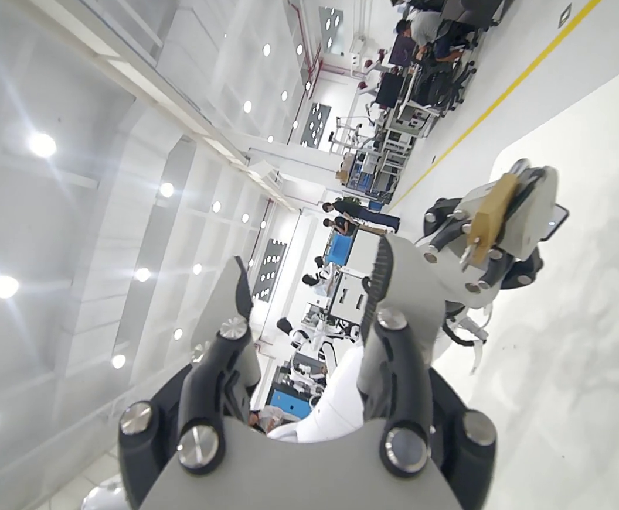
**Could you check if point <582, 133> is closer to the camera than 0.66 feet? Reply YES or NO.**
NO.

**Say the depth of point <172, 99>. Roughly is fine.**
12 feet.

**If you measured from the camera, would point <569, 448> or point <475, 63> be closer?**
Point <569, 448>.

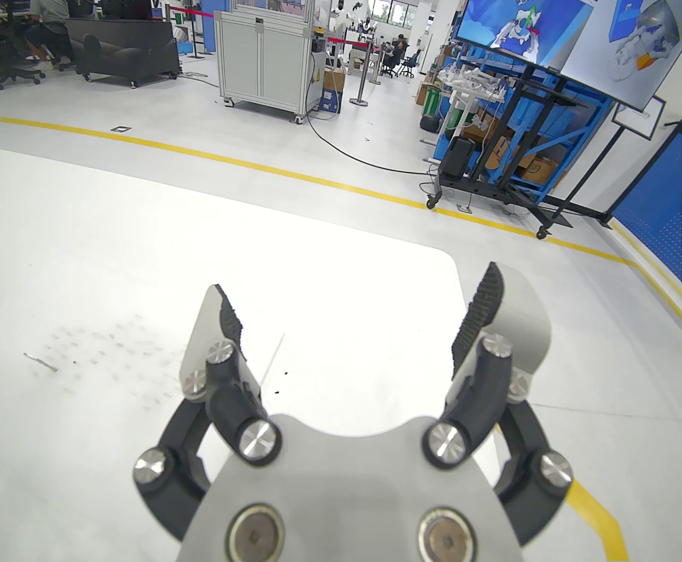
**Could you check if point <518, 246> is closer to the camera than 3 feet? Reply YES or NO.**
NO.

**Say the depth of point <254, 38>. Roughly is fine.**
8 feet.

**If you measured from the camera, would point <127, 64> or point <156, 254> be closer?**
Point <156, 254>.

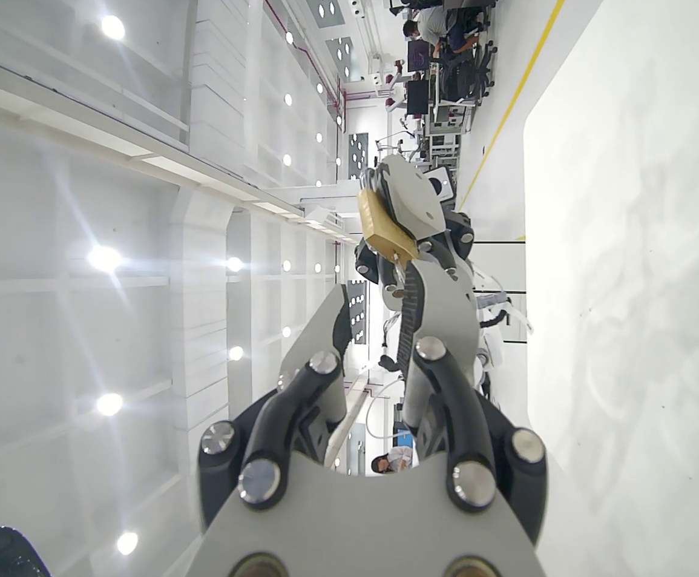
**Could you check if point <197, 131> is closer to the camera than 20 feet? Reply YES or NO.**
YES.

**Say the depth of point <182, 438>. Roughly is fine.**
13 feet.

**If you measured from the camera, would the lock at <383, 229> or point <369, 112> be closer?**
The lock at <383, 229>.

